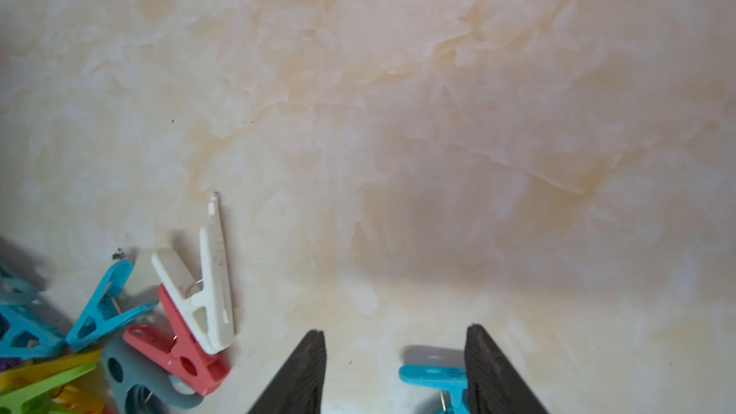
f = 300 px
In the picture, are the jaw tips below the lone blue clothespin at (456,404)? no
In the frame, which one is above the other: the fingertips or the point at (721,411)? the fingertips
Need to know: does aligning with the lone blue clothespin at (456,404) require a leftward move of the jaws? no
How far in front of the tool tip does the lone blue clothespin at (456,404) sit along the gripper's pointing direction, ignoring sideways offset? about 0.6 in
